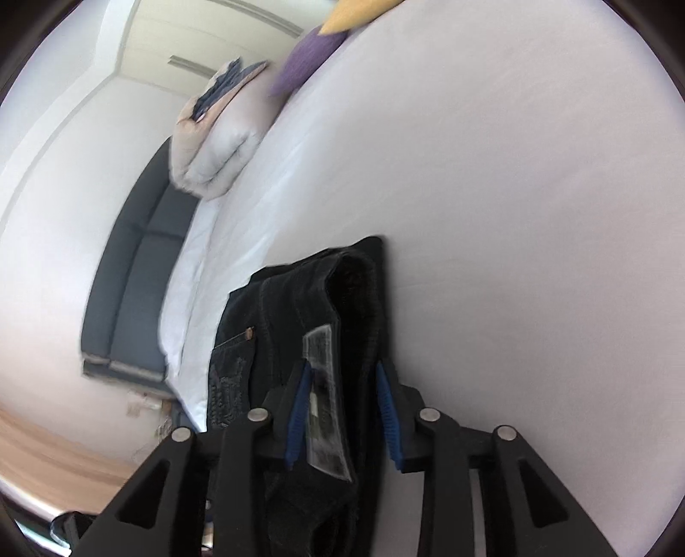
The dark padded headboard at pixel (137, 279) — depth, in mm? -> The depth is 1312 mm.
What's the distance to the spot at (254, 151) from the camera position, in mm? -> Roughly 958 mm from the viewpoint.
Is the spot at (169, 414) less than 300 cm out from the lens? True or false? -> true
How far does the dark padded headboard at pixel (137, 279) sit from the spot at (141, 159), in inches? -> approx 43.2 in
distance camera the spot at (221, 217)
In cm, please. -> Roughly 104.5 cm from the viewpoint.
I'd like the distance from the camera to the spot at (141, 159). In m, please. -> About 1.478 m.
